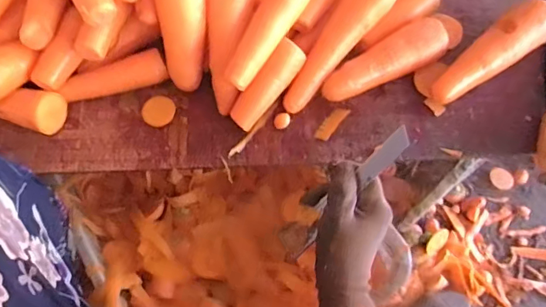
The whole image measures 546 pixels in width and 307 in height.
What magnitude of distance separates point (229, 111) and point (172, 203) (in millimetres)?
177

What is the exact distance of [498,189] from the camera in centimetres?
87.0

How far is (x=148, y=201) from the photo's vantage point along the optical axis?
2.092ft

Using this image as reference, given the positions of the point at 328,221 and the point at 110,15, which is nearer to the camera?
the point at 328,221

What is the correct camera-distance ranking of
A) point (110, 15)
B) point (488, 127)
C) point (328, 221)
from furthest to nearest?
point (488, 127)
point (110, 15)
point (328, 221)

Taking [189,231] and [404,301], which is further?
[404,301]

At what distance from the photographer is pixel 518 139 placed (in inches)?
20.77

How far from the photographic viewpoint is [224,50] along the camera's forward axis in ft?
1.694

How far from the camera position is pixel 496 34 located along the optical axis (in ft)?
1.770

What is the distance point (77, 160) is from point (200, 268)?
0.678 ft

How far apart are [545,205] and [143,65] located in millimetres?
754

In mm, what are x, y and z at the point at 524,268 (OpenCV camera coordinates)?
(446, 207, 798)

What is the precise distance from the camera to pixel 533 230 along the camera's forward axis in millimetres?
826

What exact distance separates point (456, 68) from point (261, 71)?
224 mm

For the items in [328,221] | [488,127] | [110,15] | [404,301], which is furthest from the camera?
[404,301]

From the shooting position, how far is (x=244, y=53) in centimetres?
49.5

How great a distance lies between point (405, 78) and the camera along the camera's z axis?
1.835 feet

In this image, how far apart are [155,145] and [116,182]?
175 millimetres

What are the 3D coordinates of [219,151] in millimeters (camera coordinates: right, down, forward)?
(-66, -2, 534)

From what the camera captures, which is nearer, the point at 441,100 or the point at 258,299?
the point at 441,100

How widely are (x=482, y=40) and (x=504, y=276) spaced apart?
0.461m

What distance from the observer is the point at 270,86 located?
52.3cm

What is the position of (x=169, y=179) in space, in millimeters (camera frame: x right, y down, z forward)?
(-150, 38, 634)
